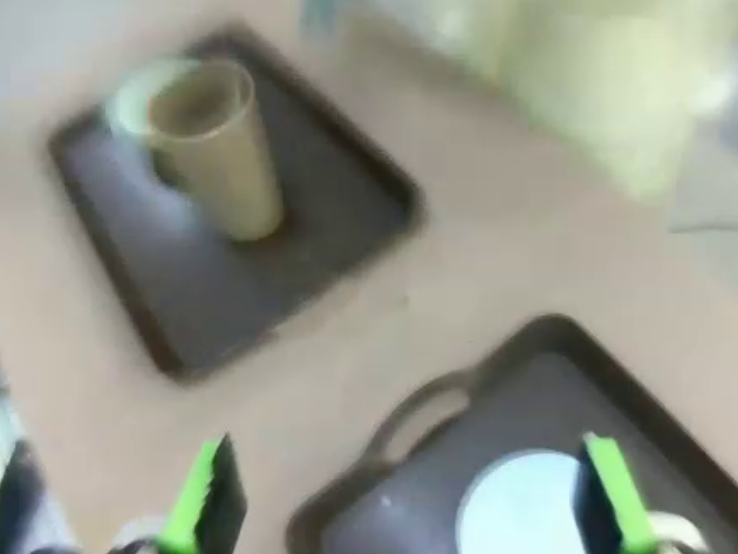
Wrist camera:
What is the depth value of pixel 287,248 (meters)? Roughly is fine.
Looks like 0.56 meters.

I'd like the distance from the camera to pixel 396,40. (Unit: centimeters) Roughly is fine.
Pixel 396,40 sits about 69 centimeters away.

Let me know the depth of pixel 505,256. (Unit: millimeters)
Around 532 millimeters.

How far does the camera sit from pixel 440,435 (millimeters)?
Around 463 millimeters.

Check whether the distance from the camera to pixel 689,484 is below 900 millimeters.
yep

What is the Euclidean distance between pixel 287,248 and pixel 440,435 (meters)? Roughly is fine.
That's roughly 0.22 meters.

